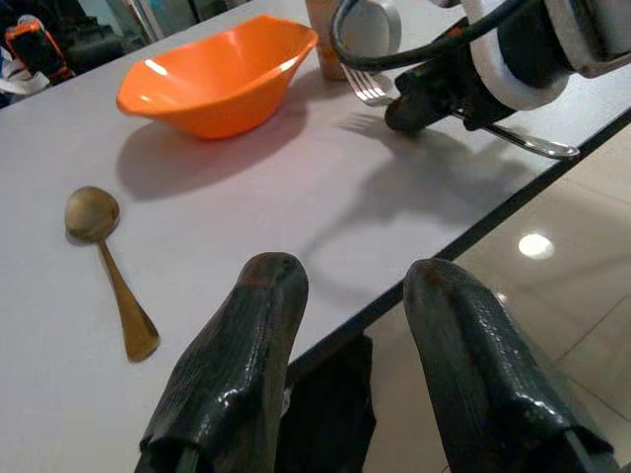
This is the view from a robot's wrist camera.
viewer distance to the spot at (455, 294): 0.075 meters
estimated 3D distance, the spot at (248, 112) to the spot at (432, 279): 0.279 meters
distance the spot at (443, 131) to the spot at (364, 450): 0.681 meters
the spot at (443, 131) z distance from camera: 0.282 meters
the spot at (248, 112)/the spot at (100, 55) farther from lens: The spot at (100, 55)
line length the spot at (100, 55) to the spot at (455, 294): 0.903 meters
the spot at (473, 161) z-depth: 0.253 meters
